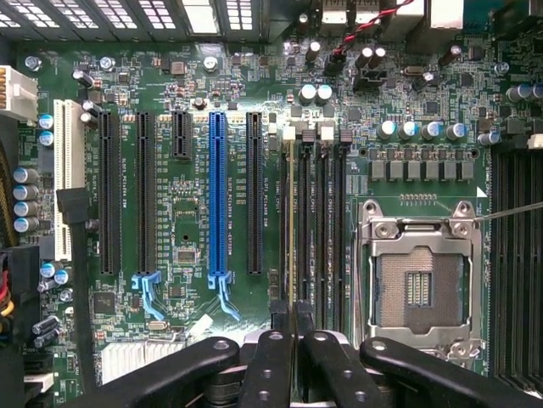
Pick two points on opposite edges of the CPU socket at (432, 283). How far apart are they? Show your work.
Actual size: about 7.3 cm
Edges: (359, 282), (481, 284)
Size in the image = sqrt((481 - 359)^2 + (284 - 282)^2) = 122 px
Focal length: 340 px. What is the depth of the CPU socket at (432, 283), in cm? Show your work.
Depth = focal length * actual size / size in the image = 340 * 7.3 / 122 = 20.3 cm
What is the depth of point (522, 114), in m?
0.20
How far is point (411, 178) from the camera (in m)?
0.19
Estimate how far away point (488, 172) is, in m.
0.20
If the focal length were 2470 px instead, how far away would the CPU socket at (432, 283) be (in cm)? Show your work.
Depth = focal length * actual size / size in the image = 2470 * 7.3 / 122 = 147.8 cm
